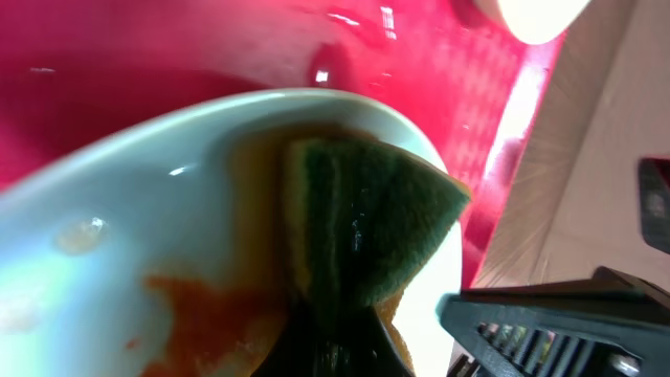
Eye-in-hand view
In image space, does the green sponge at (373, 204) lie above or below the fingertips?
above

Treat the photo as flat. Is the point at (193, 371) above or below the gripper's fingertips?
below

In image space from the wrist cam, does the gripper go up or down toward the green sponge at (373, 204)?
up

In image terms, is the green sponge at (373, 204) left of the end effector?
no

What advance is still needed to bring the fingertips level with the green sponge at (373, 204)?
10 mm

